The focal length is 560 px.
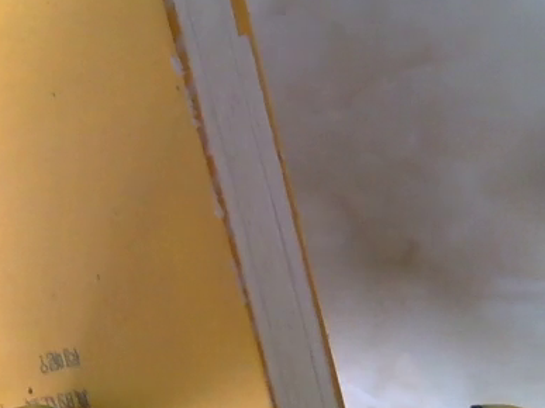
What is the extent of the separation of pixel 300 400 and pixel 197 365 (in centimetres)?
1.6

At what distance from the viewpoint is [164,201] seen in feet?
0.268

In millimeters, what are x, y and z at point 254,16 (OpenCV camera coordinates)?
(-6, -60, 179)

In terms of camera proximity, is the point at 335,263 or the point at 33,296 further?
the point at 335,263

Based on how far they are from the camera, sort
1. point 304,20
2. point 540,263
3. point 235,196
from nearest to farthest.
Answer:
1. point 235,196
2. point 540,263
3. point 304,20

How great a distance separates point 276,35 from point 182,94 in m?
0.102

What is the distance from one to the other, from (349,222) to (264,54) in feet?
0.199

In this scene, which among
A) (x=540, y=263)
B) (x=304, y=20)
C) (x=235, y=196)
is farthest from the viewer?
(x=304, y=20)

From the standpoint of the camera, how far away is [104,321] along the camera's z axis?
0.284 ft

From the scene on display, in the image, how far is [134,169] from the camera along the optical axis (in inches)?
3.29

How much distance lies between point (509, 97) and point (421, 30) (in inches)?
1.10

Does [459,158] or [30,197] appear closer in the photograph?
[30,197]

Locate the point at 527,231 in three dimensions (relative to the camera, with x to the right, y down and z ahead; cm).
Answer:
(6.1, 0.7, 13.2)

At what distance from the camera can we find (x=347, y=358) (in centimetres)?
18.3

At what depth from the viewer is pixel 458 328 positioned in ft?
0.495

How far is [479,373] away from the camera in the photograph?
0.490 feet

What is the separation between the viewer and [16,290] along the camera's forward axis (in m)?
0.094

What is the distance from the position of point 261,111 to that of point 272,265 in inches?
0.92

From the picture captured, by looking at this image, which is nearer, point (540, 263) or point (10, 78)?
point (10, 78)

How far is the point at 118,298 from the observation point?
8.5 centimetres

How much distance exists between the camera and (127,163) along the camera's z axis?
0.276 ft

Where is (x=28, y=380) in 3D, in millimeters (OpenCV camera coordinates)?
(-43, 31, 94)

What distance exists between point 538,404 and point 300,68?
0.114 meters
